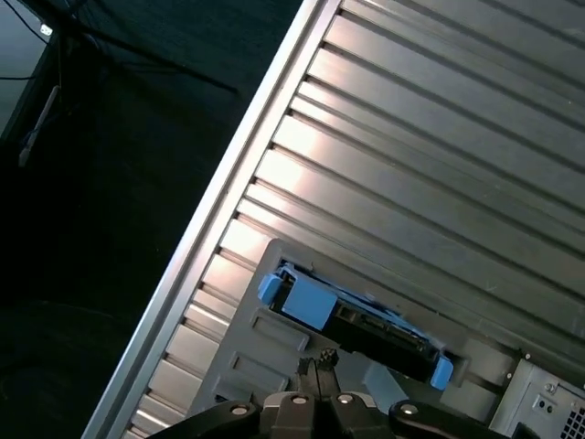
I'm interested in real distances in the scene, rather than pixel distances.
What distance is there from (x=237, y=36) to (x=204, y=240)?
98.9 cm

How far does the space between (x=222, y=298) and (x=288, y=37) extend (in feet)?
0.905

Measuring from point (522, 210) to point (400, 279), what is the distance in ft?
0.464

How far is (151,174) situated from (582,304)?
3.600ft

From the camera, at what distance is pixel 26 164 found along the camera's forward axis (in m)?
0.974

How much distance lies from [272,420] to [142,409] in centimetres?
31.8

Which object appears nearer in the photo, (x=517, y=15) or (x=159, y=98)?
(x=517, y=15)

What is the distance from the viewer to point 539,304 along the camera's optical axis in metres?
0.357

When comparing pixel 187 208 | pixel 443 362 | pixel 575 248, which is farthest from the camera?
pixel 187 208

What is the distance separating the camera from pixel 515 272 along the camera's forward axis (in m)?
0.359

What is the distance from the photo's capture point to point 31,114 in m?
1.053

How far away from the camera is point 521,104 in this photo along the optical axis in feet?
1.194

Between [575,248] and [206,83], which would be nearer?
[575,248]

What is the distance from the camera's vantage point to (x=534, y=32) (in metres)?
0.365

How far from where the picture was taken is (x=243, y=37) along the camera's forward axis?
114.1 centimetres

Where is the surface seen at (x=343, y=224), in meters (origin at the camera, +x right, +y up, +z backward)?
(0.051, -0.001, -0.363)

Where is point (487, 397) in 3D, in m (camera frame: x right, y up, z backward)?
(0.193, -0.172, -0.354)

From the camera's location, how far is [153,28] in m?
1.158

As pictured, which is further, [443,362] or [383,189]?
[383,189]

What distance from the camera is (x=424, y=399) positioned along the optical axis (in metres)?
0.352

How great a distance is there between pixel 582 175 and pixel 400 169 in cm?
18.4

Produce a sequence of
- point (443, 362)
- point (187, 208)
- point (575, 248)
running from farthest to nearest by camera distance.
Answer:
point (187, 208) > point (575, 248) > point (443, 362)

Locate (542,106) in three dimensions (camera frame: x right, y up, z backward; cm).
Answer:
(25.5, 11.9, -36.4)
